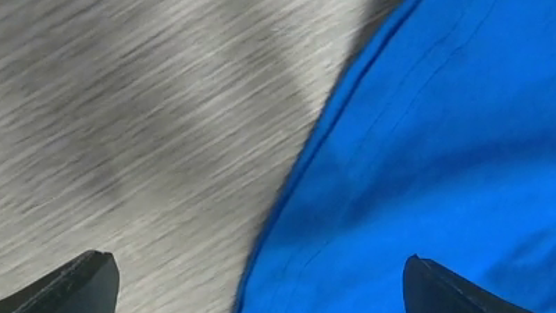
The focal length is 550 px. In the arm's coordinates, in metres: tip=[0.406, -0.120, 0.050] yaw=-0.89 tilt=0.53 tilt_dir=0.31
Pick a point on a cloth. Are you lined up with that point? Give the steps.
Cloth: at (514, 137)
Spot straight below the gripper: (238, 211)
Offset right in the image ~ 0.089 m
Offset up in the image ~ 0.024 m
Image right, in the arm's axes = (cos(yaw), sin(yaw)) = (cos(-0.89), sin(-0.89)) = (0.629, -0.777)
Image up, in the arm's axes = (-sin(yaw), cos(yaw)) = (0.777, 0.629)
Move = offset right * image right + offset up * image up = 0.089 * (0.629, -0.777) + 0.024 * (0.777, 0.629) = (0.075, -0.054) m
New position = tip + move = (0.406, -0.120) + (0.075, -0.054) = (0.481, -0.174) m
Length of the move = sqrt(0.075**2 + (-0.054)**2) = 0.092 m
Lined up (within 0.02 m)? 0.092 >= 0.02, so no
